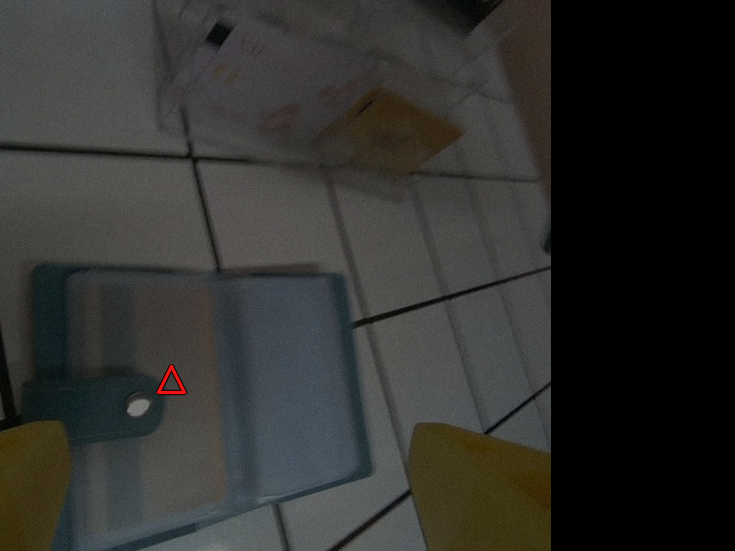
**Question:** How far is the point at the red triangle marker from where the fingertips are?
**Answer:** ~3.4 inches.

